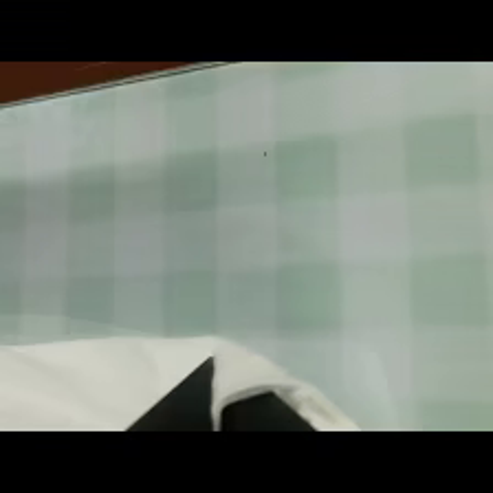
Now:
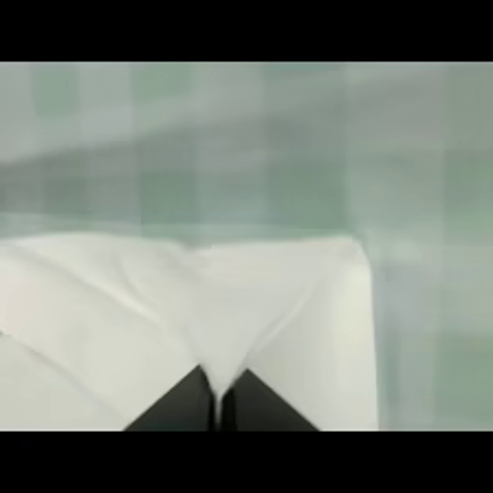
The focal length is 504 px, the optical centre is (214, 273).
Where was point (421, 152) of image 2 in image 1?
[400, 251]
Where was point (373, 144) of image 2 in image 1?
[366, 244]
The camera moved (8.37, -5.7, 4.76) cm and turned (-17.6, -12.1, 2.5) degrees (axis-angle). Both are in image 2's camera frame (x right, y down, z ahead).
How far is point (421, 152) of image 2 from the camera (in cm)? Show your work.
Match in image 1: (400, 251)
Lens distortion: small
Without the rotation = (400, 251) rotated by (17.6, 12.1, -2.5) degrees = (548, 63)
Shift in x = 548 − 421 = 127 px
Pixels from centre = 548 − 214 = 334 px
Depth = (focal length × move right − pixels from centre × move ahead) / shift = (504 × 8.37 − 334 × 4.76) / 127 = (4218.48 − 1589.84) / 127 = 2628.64 / 127 = 20.7 cm
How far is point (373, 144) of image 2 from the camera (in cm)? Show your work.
Match in image 1: (366, 244)
Lens distortion: small
Without the rotation = (366, 244) rotated by (17.6, 12.1, -2.5) degrees = (504, 58)
Shift in x = 504 − 373 = 131 px
Pixels from centre = 504 − 214 = 290 px
Depth = (focal length × move right − pixels from centre × move ahead) / shift = (504 × 8.37 − 290 × 4.76) / 131 = (4218.48 − 1380.4) / 131 = 2838.08 / 131 = 21.7 cm
